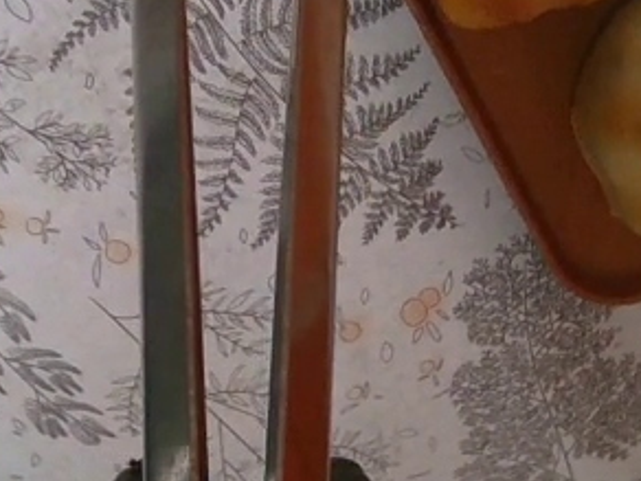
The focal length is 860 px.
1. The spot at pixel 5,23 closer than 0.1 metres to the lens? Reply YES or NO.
NO
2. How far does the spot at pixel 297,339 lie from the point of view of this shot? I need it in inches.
3.1 inches
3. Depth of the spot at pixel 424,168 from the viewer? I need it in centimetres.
28.9 centimetres
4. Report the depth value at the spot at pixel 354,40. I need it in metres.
0.266 metres
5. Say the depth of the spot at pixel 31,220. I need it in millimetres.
260 millimetres
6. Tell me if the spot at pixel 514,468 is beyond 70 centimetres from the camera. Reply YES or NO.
NO
